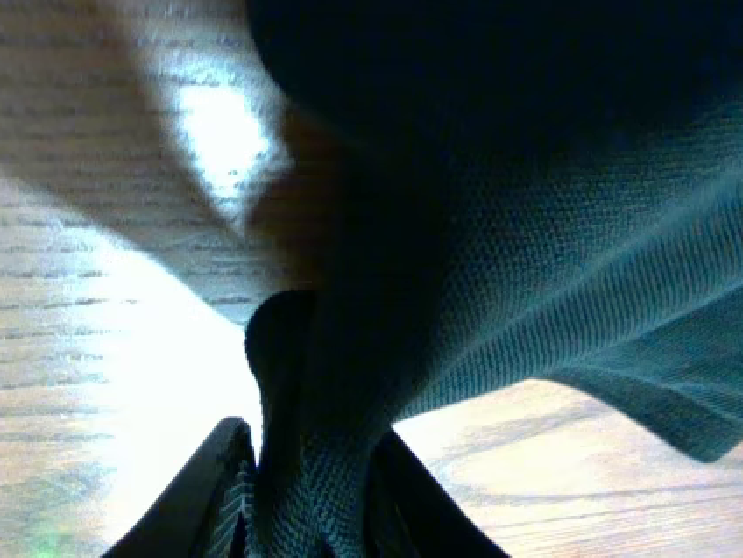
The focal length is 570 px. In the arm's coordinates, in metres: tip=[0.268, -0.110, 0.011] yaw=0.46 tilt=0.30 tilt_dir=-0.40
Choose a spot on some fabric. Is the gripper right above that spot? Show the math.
Fabric: pixel (582, 85)
Where the gripper would land: (276, 338)
Offset right in the picture ~ 0.044 m
Offset up in the picture ~ 0.054 m
Picture right, in the arm's axes = (cos(yaw), sin(yaw)) = (cos(0.46), sin(0.46)) = (0.896, 0.444)
Picture up, in the arm's axes = (-sin(yaw), cos(yaw)) = (-0.444, 0.896)
Move = offset right * picture right + offset up * picture up = 0.044 * (0.896, 0.444) + 0.054 * (-0.444, 0.896) = (0.015, 0.068) m
New position = tip + move = (0.268, -0.110) + (0.015, 0.068) = (0.283, -0.042) m
Length of the move = sqrt(0.015**2 + 0.068**2) = 0.070 m
Lined up (within 0.02 m)? 0.070 >= 0.02, so no
